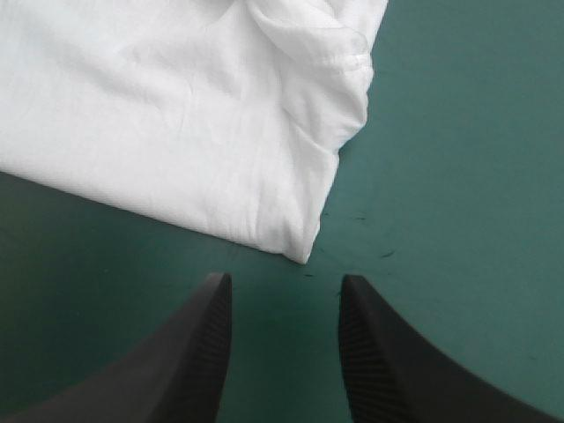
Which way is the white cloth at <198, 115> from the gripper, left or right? left
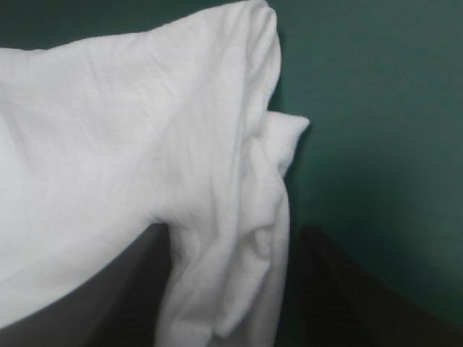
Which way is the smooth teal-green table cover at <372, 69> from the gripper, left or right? right
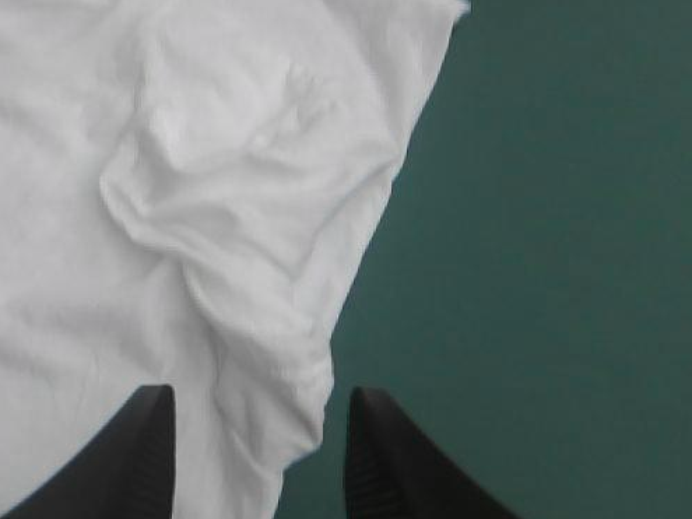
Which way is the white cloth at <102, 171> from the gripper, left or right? left
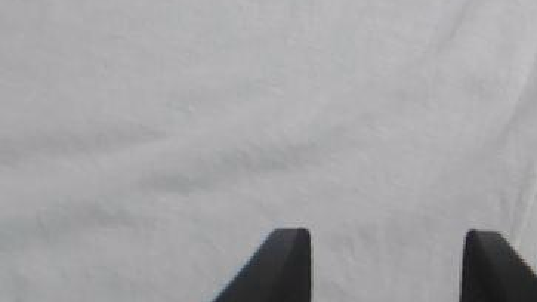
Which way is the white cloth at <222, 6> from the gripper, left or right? left
